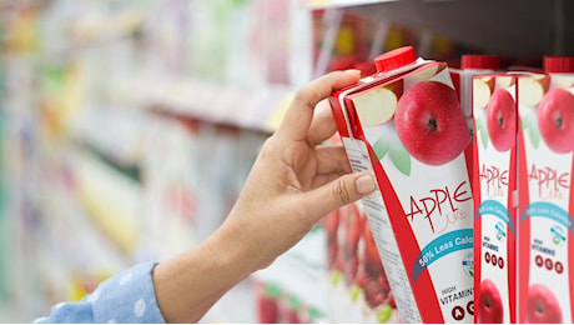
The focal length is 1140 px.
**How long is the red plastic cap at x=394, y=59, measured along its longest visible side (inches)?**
1.1 in.

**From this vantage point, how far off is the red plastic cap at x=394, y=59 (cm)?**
81.1 cm.

